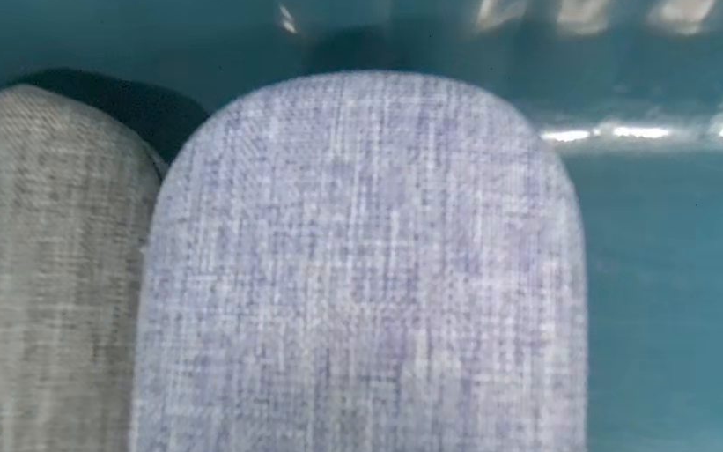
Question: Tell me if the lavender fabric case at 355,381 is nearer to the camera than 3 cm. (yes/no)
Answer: No

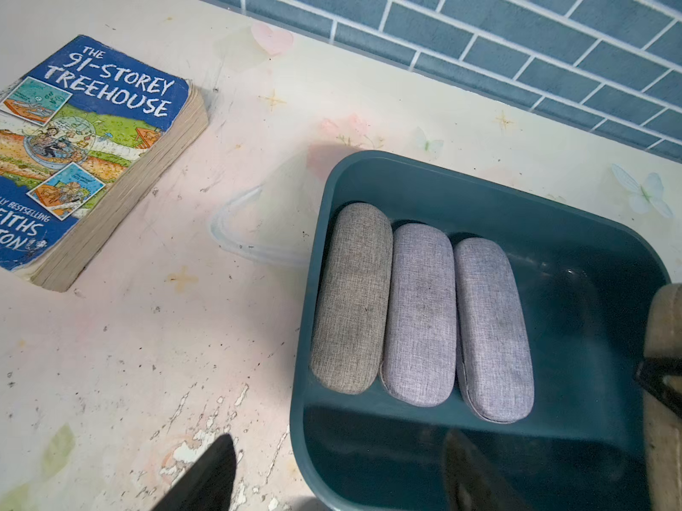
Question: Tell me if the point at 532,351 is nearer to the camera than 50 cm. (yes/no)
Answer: Yes

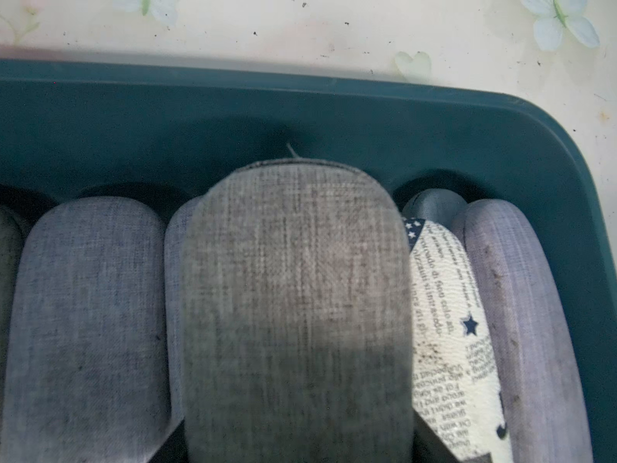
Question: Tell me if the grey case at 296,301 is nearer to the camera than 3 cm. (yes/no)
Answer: No

